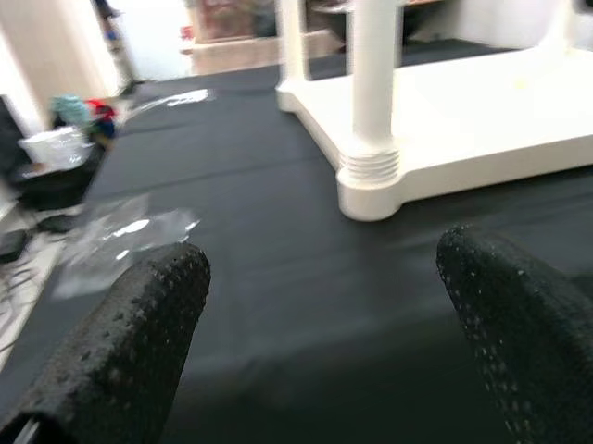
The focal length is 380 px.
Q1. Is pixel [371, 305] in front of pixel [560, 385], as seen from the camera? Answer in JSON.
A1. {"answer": false}

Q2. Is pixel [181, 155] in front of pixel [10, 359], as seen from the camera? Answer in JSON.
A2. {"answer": false}

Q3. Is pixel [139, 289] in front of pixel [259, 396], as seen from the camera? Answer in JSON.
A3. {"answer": true}

